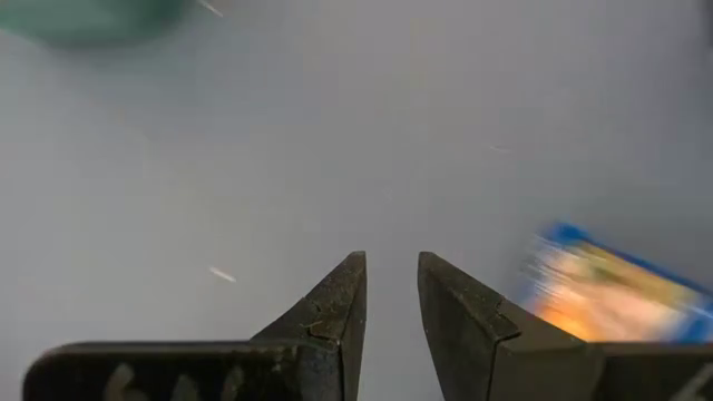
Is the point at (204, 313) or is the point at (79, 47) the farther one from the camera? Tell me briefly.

The point at (79, 47).

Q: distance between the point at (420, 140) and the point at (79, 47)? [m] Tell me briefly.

About 0.236 m.

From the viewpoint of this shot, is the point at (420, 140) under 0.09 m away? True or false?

false

